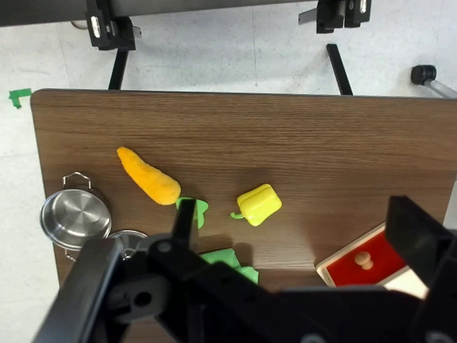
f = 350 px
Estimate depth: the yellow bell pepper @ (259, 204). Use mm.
Approx. 502 millimeters

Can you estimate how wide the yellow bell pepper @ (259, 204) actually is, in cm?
Approx. 4.8 centimeters

